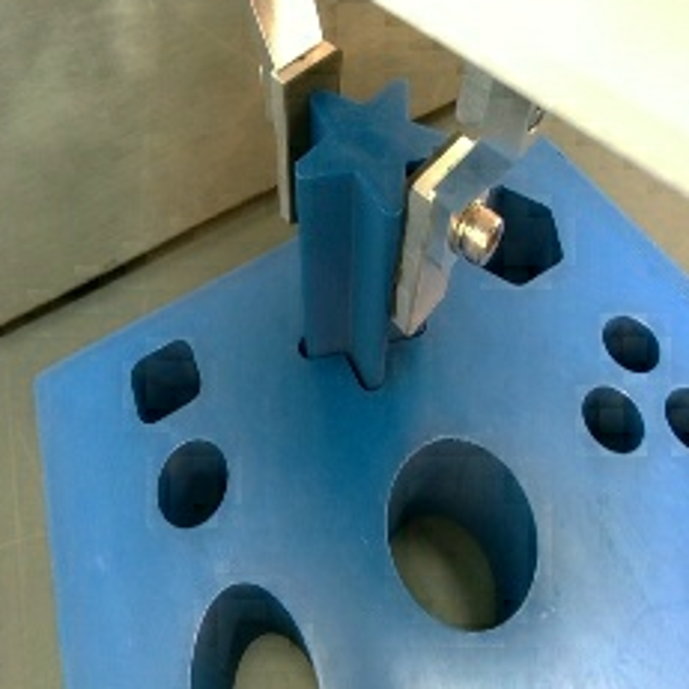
<question>Checking: how far is the surface at column 535, row 34 from my camera right now in centimeters? A rough figure will do. Answer in a sentence.</question>
<answer>The z-distance from the camera to the surface at column 535, row 34 is 7 cm.</answer>
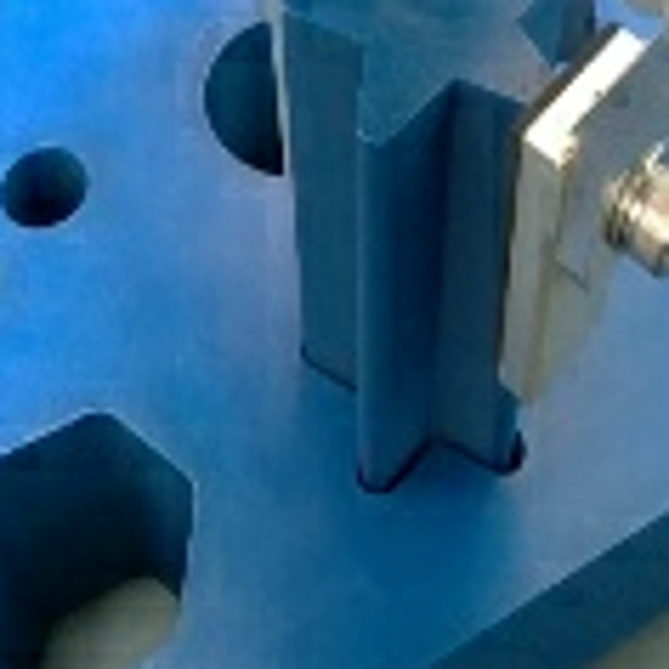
<question>Checking: how far is the surface at column 104, row 439 from my camera right now in centimeters? A rough figure will do. Answer in a sentence.</question>
<answer>The z-distance from the camera to the surface at column 104, row 439 is 17 cm.</answer>
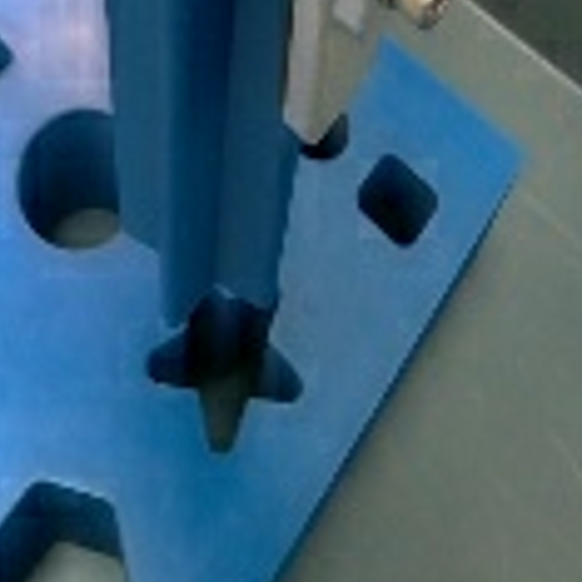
<question>Checking: how far is the surface at column 315, row 315 from my camera right now in centimeters? A rough figure will do. Answer in a sentence.</question>
<answer>The z-distance from the camera to the surface at column 315, row 315 is 25 cm.</answer>
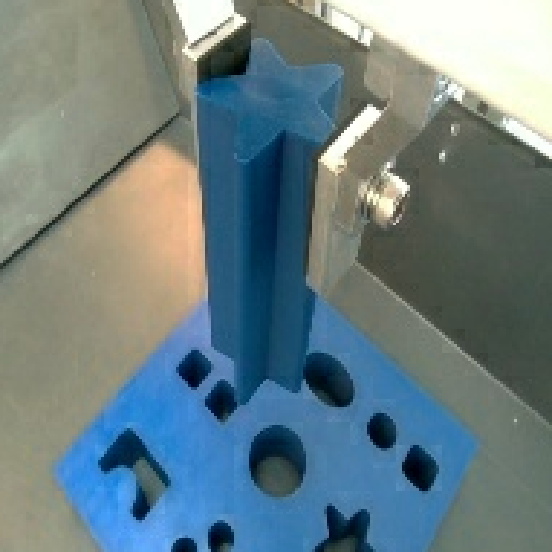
<question>Checking: how far is the surface at column 440, row 515 from my camera right now in centimeters? A rough figure will do. Answer in a sentence.</question>
<answer>The z-distance from the camera to the surface at column 440, row 515 is 32 cm.</answer>
